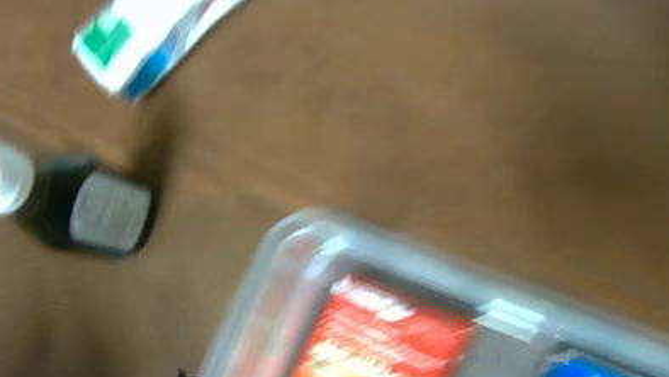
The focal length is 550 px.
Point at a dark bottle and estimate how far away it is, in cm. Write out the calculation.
Pixel: (85, 208)
Edges: (37, 236), (54, 156)
Size in pixels = sqrt((54 - 37)^2 + (236 - 156)^2) = 82 px
Actual size ≈ 4.0 cm
Depth = focal length * actual size / size in pixels = 550 * 4.0 / 82 = 26.8 cm
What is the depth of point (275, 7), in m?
0.358
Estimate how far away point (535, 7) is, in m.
0.325
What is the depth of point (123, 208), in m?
0.309
